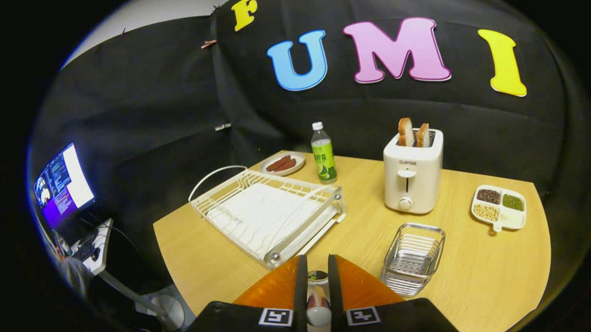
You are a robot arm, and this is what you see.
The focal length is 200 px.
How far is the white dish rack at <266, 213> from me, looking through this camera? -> 53.0 centimeters
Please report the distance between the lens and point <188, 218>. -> 63.3 centimeters
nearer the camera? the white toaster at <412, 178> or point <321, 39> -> The white toaster at <412, 178>
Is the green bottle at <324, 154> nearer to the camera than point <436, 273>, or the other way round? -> Point <436, 273>
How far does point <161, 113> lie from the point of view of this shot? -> 87.3 centimeters
